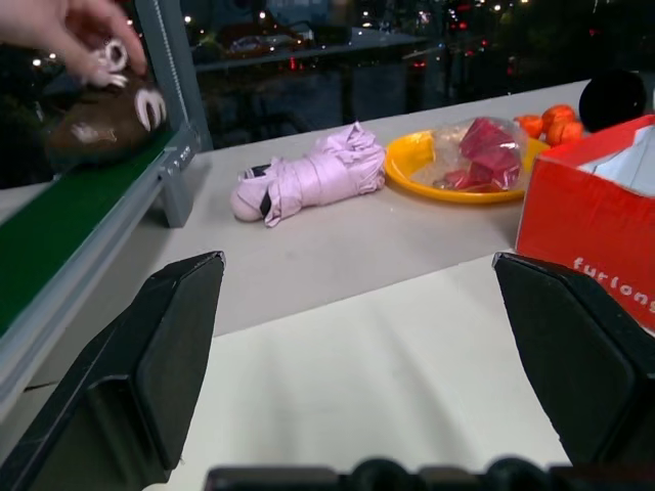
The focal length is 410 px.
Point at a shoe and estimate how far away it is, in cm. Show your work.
Position in the image: (117, 118)
Edges: (48, 155), (145, 80)
Apparent size = √((145 − 48)² + (155 − 80)²) = 123 px
Physical size ≈ 12.3 cm
Depth = focal length × physical size ÷ apparent size = 410 × 12.3 ÷ 123 = 41.0 cm
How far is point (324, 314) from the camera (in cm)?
28.7
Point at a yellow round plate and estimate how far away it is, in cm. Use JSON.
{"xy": [407, 152], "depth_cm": 49.3}
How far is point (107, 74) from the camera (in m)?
0.39
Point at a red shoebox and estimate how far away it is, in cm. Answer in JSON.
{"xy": [585, 222], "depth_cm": 26.5}
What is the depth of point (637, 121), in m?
0.32
